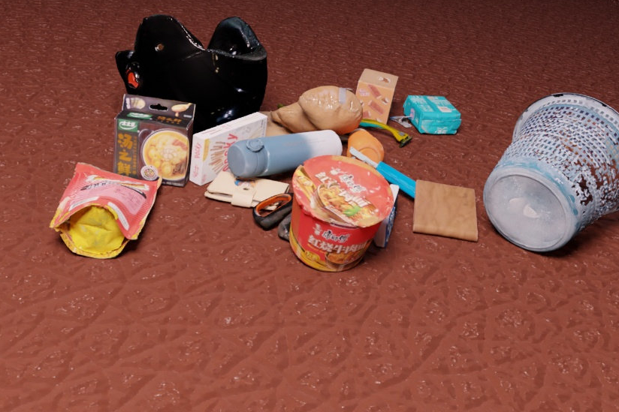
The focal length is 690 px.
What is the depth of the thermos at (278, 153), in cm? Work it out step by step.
Opposite edges: (227, 161), (342, 147)
Actual size across the line of sight ≈ 19.3 cm
Size in pixels = √((342 - 227)² + (161 - 147)²) = 116 px
Distance from the camera = focal length · actual size / size in pixels = 690 · 19.3 / 116 = 114.8 cm
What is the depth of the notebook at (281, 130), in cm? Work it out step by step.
Opposite edges: (265, 129), (348, 134)
Actual size across the line of sight ≈ 16.6 cm
Size in pixels = √((348 - 265)² + (134 - 129)²) = 83 px
Distance from the camera = focal length · actual size / size in pixels = 690 · 16.6 / 83 = 138.0 cm
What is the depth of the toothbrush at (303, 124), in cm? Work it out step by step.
Opposite edges: (273, 111), (345, 134)
Actual size across the line of sight ≈ 15.2 cm
Size in pixels = √((345 - 273)² + (134 - 111)²) = 76 px
Distance from the camera = focal length · actual size / size in pixels = 690 · 15.2 / 76 = 138.0 cm
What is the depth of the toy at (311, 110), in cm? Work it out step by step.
Opposite edges: (270, 114), (362, 117)
Actual size across the line of sight ≈ 17.4 cm
Size in pixels = √((362 - 270)² + (117 - 114)²) = 92 px
Distance from the camera = focal length · actual size / size in pixels = 690 · 17.4 / 92 = 130.5 cm
